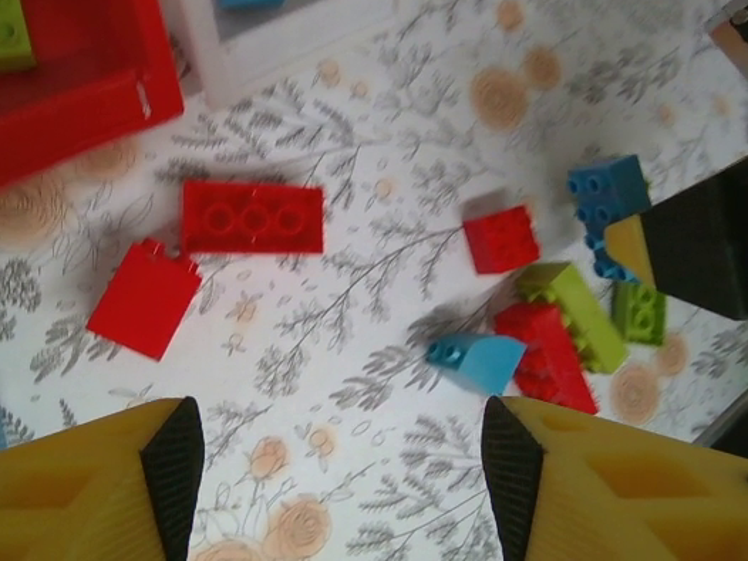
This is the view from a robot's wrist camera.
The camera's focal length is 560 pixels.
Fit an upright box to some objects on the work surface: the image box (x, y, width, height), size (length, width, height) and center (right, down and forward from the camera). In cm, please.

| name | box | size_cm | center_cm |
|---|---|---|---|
| red toy brick | [464, 206, 76, 68] | [3.1, 3.1, 2.1] | [6.7, -2.2, 31.1] |

